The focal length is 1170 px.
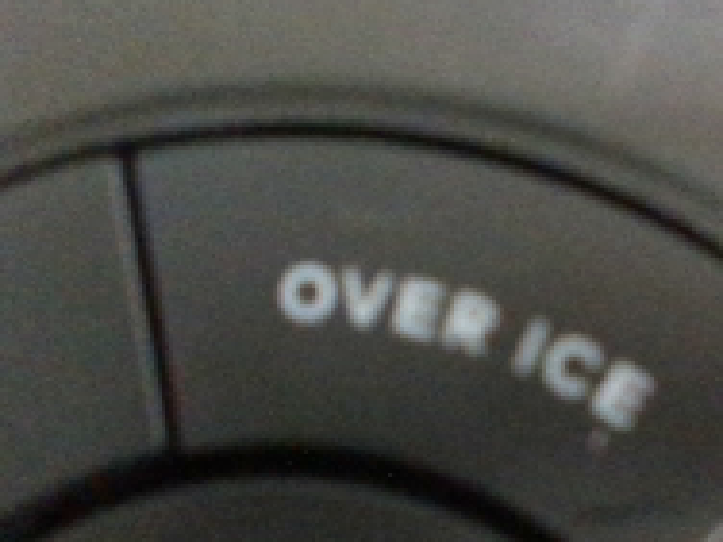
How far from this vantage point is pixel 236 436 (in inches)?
1.90

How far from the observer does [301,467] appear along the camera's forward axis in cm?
4.8

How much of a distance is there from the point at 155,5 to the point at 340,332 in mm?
17

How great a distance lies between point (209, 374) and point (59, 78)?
1.5 centimetres

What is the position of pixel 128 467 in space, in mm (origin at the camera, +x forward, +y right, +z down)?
(49, -9, 8)

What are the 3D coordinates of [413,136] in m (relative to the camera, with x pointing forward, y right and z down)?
(0.049, 0.002, -0.006)

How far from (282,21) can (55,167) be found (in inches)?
0.45

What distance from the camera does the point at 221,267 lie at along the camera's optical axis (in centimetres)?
4.9

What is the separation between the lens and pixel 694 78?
48 millimetres

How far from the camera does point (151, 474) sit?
49mm

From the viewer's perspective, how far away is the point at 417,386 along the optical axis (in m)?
0.047

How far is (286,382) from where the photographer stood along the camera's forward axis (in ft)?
0.158

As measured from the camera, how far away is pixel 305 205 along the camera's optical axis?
49 mm

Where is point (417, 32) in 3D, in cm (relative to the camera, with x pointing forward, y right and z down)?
(5.0, 0.2, -1.0)

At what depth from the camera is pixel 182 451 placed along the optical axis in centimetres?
4.9
